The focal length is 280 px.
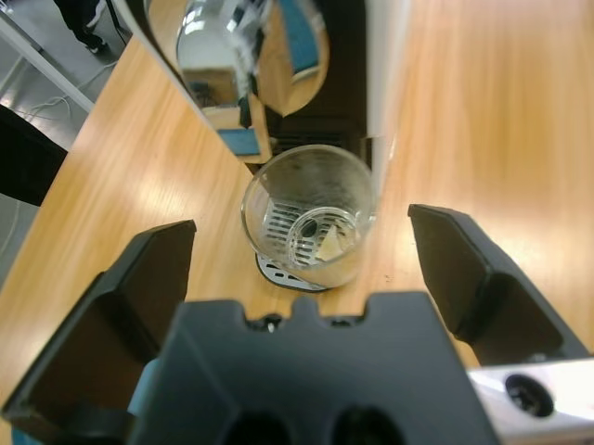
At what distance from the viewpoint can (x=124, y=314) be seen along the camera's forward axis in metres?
0.073

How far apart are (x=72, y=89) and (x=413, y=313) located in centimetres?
180.1

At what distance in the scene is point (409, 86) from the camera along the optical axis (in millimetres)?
282

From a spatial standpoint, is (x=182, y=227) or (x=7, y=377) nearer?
(x=182, y=227)

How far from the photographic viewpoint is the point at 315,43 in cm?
9.0

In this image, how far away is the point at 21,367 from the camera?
0.278 metres

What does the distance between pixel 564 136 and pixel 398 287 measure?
19.5 centimetres

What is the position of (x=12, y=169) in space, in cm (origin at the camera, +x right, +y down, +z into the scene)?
(-90.3, -22.2, 82.8)

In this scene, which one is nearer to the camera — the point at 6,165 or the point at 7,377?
the point at 7,377

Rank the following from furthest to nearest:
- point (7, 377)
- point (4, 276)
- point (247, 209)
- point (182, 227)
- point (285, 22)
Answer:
point (4, 276), point (7, 377), point (247, 209), point (182, 227), point (285, 22)

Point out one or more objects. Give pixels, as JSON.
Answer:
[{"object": "clear glass cup", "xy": [309, 215]}]

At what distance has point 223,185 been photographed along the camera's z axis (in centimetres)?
29.5

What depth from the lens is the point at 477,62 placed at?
10.76 inches

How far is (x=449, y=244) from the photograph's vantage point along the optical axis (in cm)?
9.1

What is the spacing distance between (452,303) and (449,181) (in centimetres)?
19.0

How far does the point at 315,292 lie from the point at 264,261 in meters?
0.049

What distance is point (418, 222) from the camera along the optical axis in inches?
4.47

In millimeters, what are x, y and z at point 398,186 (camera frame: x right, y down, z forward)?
(87, -49, 251)
